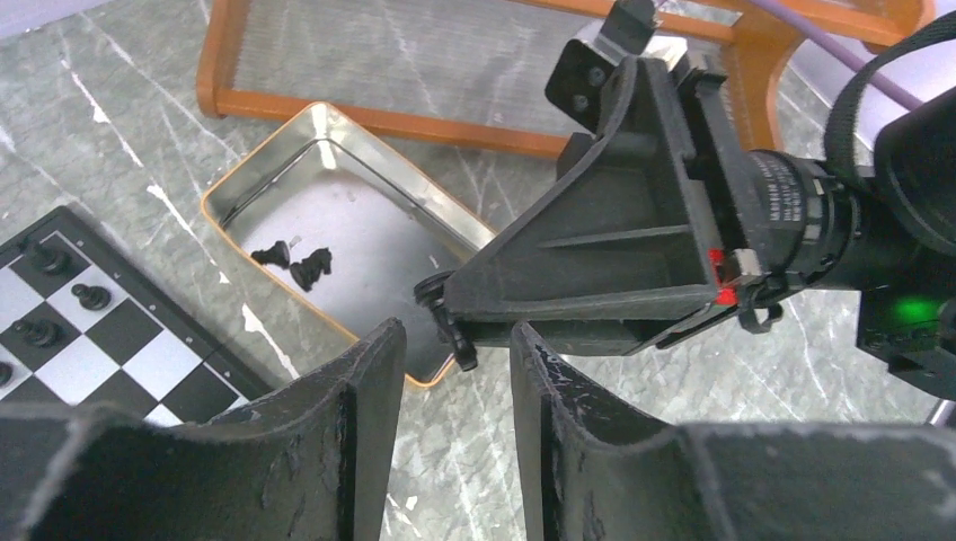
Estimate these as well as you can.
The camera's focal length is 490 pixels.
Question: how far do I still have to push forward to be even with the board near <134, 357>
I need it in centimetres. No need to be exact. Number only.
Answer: 6

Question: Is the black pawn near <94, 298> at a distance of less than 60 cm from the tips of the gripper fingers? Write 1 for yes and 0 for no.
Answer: 1

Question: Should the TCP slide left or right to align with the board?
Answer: left

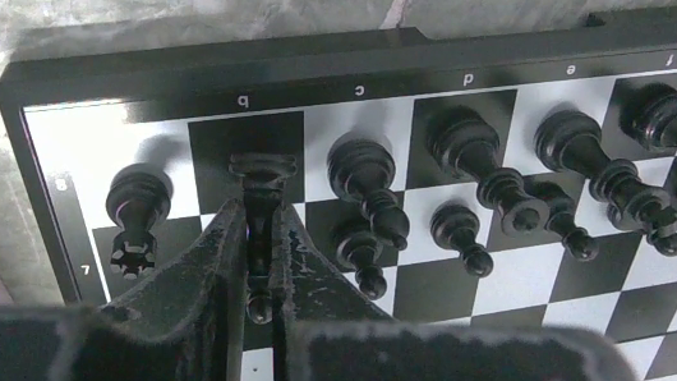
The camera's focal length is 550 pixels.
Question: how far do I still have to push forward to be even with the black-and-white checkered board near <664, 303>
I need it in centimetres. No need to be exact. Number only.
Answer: 1

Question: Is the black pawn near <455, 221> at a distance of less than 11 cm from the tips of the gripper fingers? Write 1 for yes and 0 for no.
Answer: 1

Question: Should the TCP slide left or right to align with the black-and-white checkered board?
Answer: right

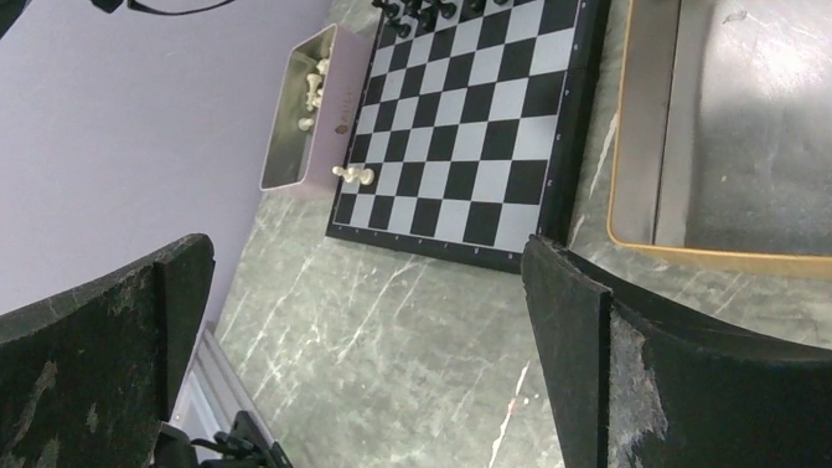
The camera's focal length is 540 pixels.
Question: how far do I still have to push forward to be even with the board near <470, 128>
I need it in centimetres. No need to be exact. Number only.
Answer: 23

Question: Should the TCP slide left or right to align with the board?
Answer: right

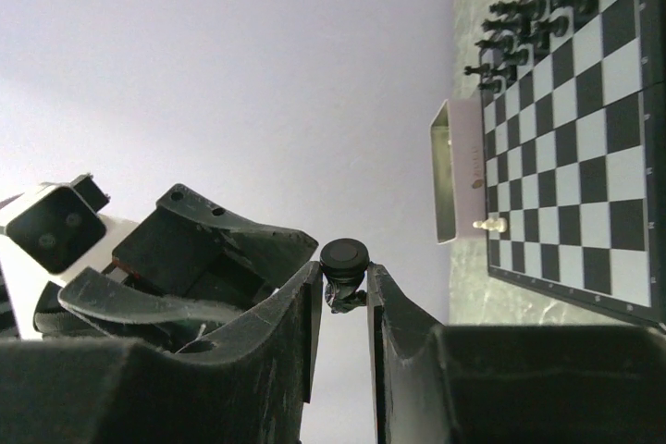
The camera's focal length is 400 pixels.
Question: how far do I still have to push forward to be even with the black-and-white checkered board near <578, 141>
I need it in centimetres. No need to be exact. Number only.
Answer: 16

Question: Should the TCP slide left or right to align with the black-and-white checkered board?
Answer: right

